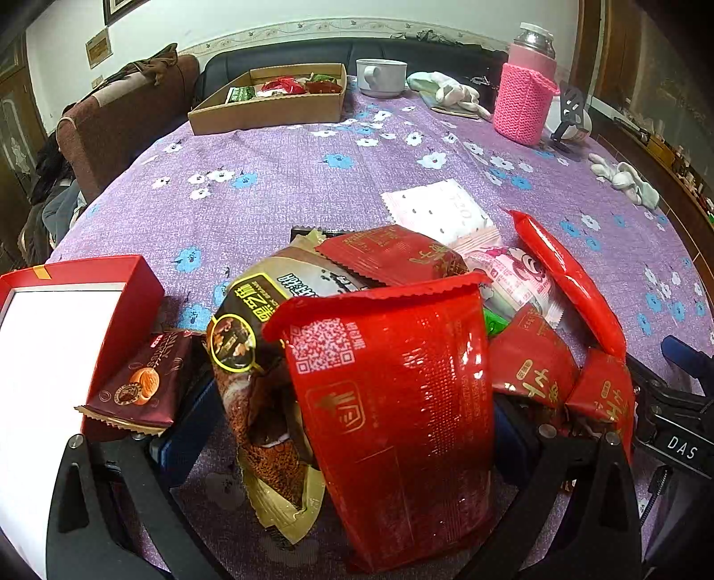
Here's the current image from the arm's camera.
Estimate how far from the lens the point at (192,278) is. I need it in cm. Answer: The point at (192,278) sits about 14.3 centimetres away.
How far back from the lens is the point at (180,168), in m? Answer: Around 0.223 metres.
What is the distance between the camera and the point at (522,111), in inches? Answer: 9.5 inches, roughly.
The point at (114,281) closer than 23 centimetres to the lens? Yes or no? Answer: Yes.
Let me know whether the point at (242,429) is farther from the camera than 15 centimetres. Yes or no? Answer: No.
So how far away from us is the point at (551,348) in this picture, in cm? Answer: 8.5 centimetres or so.
